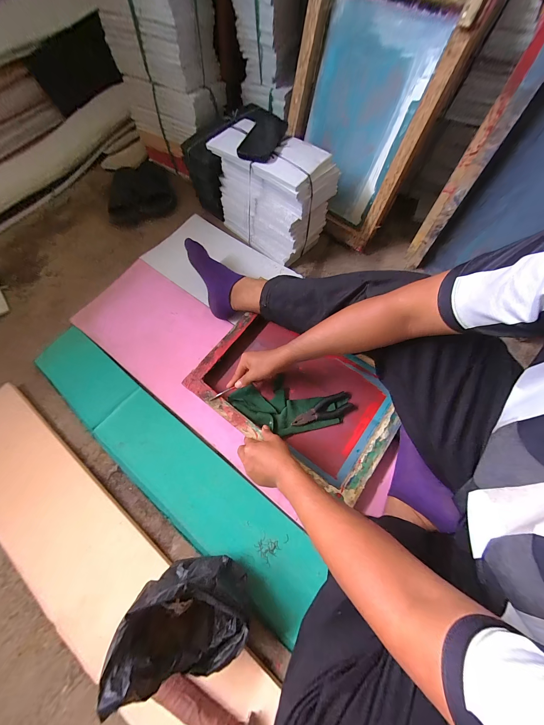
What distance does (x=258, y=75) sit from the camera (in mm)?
699

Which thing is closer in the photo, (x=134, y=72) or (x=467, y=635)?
(x=467, y=635)

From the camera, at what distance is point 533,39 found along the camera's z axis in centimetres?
37.7

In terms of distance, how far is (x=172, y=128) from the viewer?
78.4cm

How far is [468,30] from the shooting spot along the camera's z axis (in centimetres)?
41.8

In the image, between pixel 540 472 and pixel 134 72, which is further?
pixel 134 72

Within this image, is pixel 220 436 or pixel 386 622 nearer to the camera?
pixel 386 622

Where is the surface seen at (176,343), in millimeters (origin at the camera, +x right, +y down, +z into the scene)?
(-260, -53, 677)

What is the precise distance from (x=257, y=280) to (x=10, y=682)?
91.8 centimetres

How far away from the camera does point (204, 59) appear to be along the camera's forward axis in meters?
0.685

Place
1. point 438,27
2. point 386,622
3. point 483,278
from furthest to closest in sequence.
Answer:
point 438,27 > point 483,278 > point 386,622

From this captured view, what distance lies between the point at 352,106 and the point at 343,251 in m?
0.404

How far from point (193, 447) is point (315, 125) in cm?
101.9

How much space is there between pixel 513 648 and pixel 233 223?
95.1cm

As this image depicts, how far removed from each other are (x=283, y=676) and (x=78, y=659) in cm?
37.3

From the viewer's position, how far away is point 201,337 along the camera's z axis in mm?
678

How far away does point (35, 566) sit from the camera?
503 mm

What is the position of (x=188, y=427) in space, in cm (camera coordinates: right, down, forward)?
(-20.3, 15.9, 60.2)

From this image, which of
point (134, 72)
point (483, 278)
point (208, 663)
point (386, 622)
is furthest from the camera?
point (134, 72)

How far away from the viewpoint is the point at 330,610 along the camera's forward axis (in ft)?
1.393

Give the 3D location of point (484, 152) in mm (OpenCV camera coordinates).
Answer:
(385, -381, 450)

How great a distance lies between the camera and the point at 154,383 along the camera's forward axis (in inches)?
25.33

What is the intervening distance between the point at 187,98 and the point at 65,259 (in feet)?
1.894
